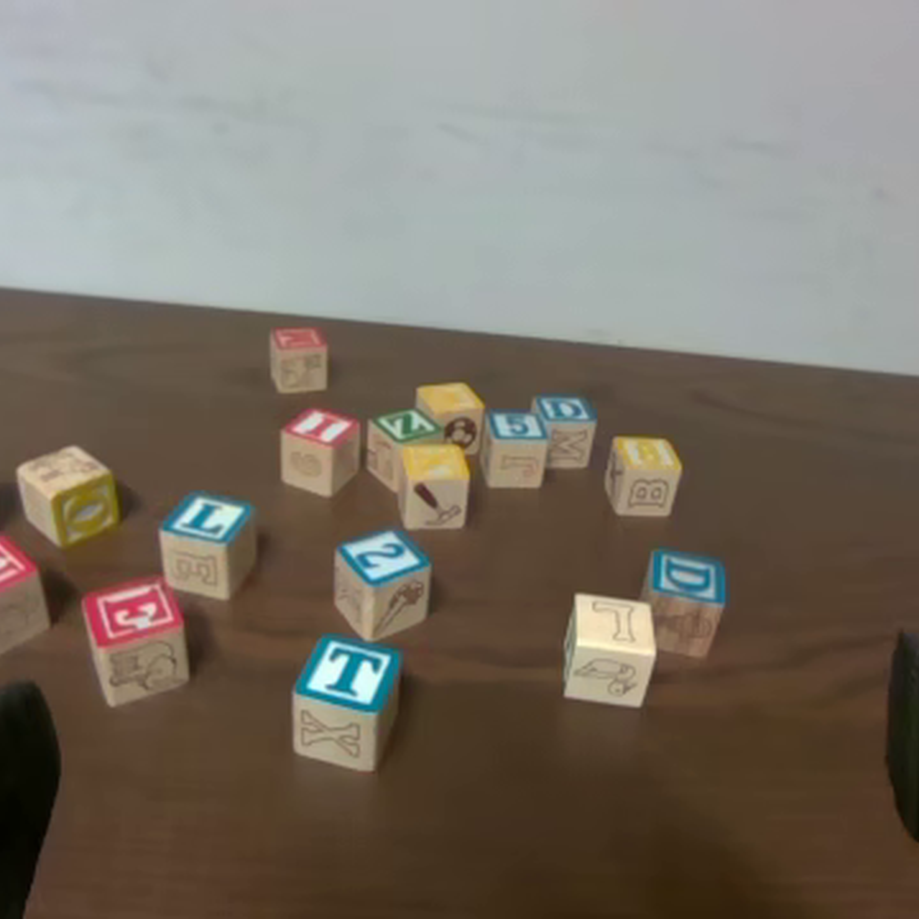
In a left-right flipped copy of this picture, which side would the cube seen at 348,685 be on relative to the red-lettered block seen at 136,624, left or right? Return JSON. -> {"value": "left"}
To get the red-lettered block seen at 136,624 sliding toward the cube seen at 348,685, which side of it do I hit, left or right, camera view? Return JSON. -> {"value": "left"}
